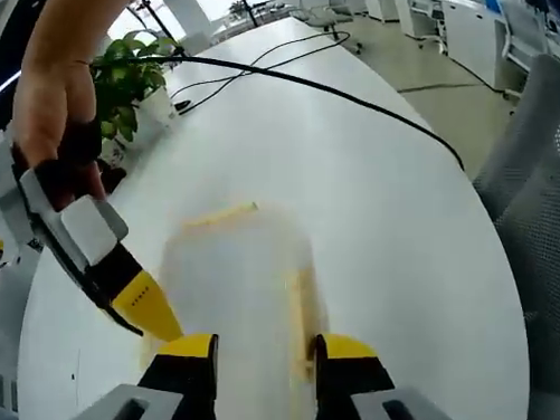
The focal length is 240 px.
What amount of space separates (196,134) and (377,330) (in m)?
0.459

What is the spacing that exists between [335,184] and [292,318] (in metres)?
0.144

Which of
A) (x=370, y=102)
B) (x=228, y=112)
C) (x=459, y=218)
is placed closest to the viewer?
(x=459, y=218)

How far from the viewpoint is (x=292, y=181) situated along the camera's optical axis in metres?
0.273

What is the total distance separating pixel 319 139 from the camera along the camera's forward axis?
0.997 feet

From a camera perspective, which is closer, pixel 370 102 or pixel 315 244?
pixel 315 244

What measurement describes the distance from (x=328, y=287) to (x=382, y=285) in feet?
0.152

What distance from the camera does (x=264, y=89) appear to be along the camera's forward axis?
0.467 metres

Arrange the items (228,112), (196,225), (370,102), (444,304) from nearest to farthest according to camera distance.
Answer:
(444,304)
(196,225)
(370,102)
(228,112)

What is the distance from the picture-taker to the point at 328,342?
0.090 m

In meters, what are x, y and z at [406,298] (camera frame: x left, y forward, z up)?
(-0.101, 0.158, -0.068)

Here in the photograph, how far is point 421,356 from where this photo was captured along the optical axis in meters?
0.126

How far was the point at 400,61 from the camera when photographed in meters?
1.938

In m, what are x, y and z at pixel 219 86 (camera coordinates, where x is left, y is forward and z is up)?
(0.167, 0.598, 0.357)

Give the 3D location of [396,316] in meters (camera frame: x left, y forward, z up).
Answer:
(-0.091, 0.153, -0.080)

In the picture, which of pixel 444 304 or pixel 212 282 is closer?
pixel 444 304

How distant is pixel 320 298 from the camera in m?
0.184

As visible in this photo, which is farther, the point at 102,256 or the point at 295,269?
the point at 295,269

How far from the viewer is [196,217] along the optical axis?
29.7cm

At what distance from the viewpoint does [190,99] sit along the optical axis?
0.626 meters

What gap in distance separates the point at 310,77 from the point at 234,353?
0.491 meters

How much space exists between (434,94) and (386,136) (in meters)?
1.903

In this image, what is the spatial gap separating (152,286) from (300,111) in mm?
339
